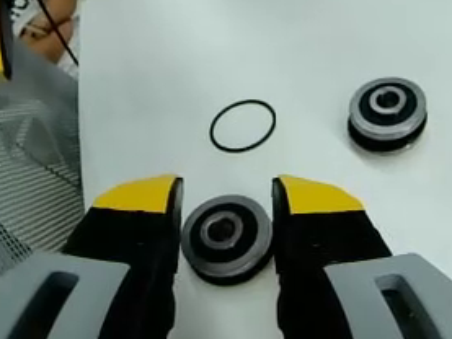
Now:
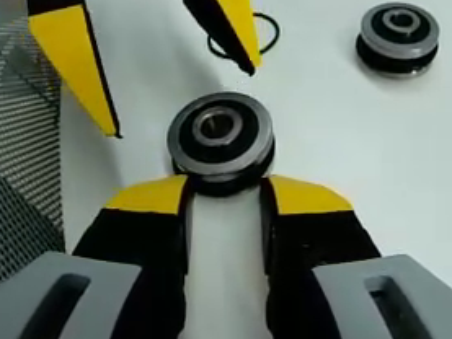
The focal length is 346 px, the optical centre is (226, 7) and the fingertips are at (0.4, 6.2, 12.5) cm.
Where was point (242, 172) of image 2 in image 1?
[246, 268]
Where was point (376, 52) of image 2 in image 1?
[366, 137]
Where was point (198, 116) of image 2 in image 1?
[204, 221]
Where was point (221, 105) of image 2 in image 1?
[223, 209]
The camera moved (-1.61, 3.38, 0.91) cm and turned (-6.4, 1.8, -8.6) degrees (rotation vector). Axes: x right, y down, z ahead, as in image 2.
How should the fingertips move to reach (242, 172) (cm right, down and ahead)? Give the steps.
In image 1: (246, 268)
Lens distortion: too large to triangulate
Depth: about 11.3 cm
Right of the camera: about 0.6 cm
Down from the camera: about 5.9 cm
From the fingertips = (right, down, depth) - fingertips = (0.6, 5.9, 11.3) - (0.4, 6.2, 12.5) = (0.2, -0.3, -1.2) cm
Between the fingers? yes
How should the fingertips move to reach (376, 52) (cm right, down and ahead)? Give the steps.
In image 1: (366, 137)
Lens distortion: too large to triangulate
Depth: about 15.3 cm
Right of the camera: about 7.1 cm
Down from the camera: about 2.2 cm
From the fingertips = (right, down, depth) - fingertips = (7.1, 2.2, 15.3) - (0.4, 6.2, 12.5) = (6.7, -4.0, 2.8) cm
Between the fingers? no
